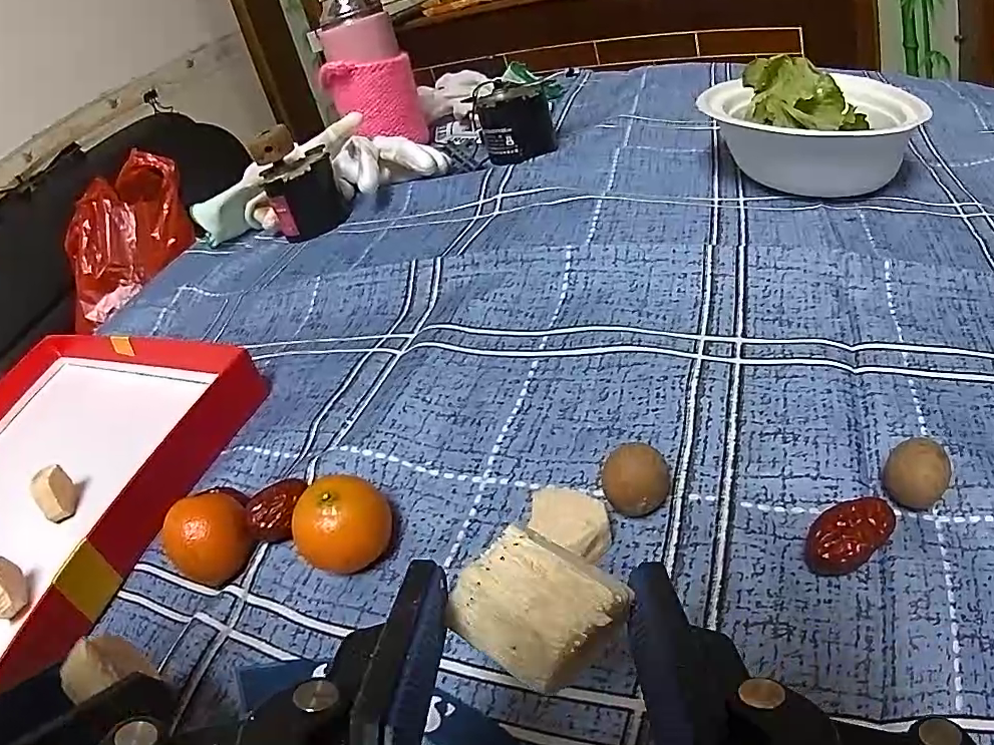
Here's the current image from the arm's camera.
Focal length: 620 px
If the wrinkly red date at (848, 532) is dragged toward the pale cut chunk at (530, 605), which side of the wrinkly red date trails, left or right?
Right.
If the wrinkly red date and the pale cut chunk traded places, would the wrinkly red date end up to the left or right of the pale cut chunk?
Left.
